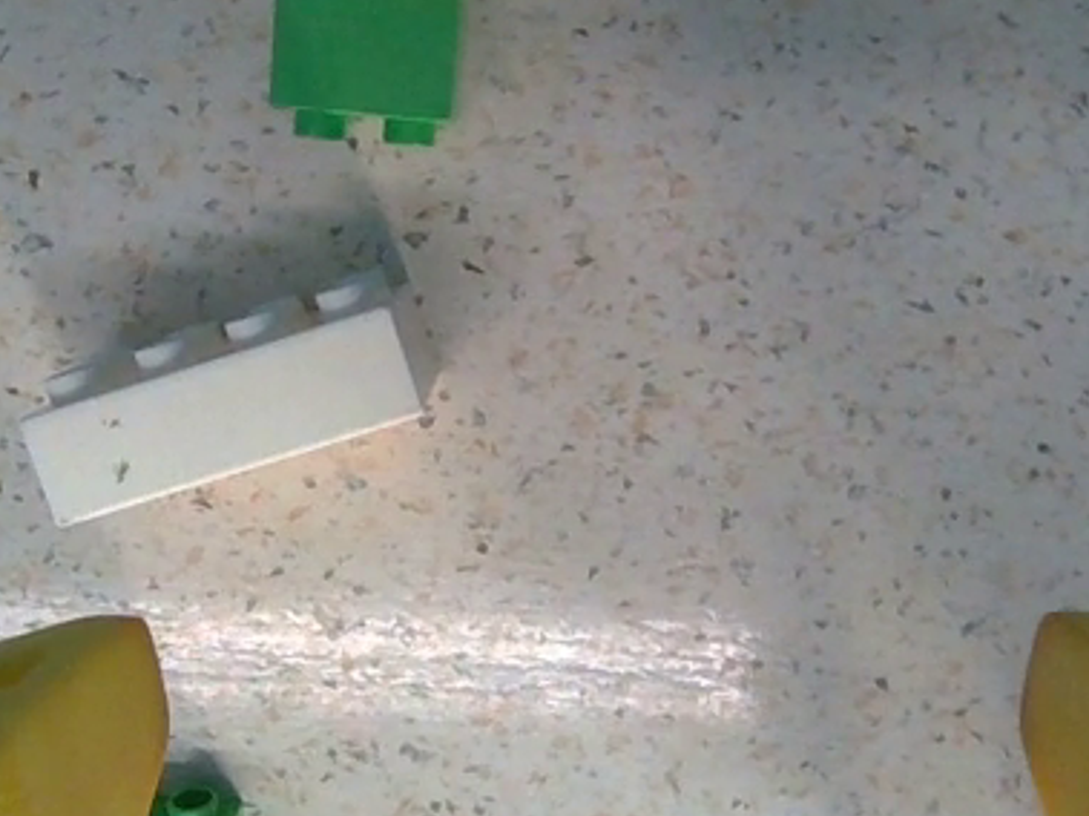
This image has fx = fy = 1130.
[request] real length of the long cream lego located at <231, 406>? Reply in plain English.
[reply] The estimate for the length of the long cream lego located at <231, 406> is 63 millimetres.
[request] From this vantage point, how far off is the green lego located at <369, 1>? Reply in plain English.
[reply] By my estimate, the green lego located at <369, 1> is 192 millimetres from the camera.
